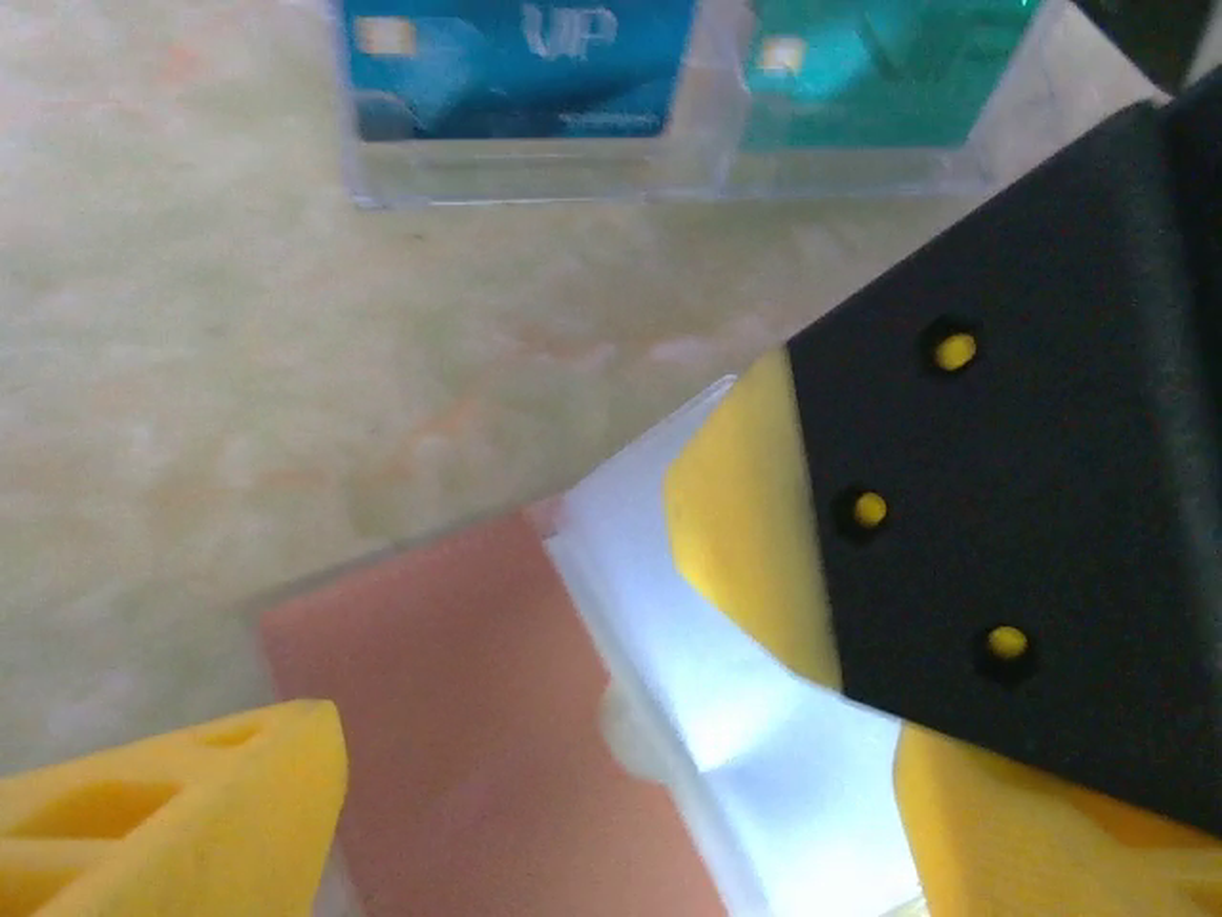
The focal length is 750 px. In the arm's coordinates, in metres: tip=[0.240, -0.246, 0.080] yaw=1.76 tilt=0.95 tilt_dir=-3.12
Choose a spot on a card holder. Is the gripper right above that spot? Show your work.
Card holder: at (449, 707)
Where the gripper would land: (548, 730)
Error right in the picture ~ -0.021 m
Error up in the picture ~ 0.004 m
Picture right, in the arm's axes = (cos(yaw), sin(yaw)) = (cos(1.76), sin(1.76)) = (-0.188, 0.982)
Picture up, in the arm's axes = (-sin(yaw), cos(yaw)) = (-0.982, -0.188)
Move = error right * picture right + error up * picture up = -0.021 * (-0.188, 0.982) + 0.004 * (-0.982, -0.188) = (0.000, -0.021) m
New position = tip + move = (0.240, -0.246) + (0.000, -0.021) = (0.240, -0.267) m
Distance to move = sqrt(0.000**2 + (-0.021)**2) = 0.021 m
Lined up (within 0.02 m)? 0.021 >= 0.02, so no
